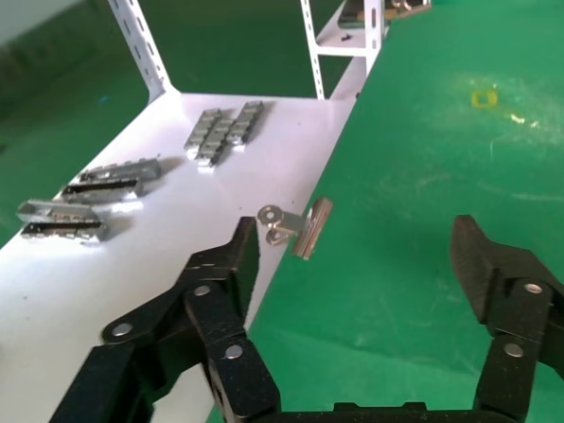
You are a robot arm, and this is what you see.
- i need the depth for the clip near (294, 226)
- approx. 0.402 m
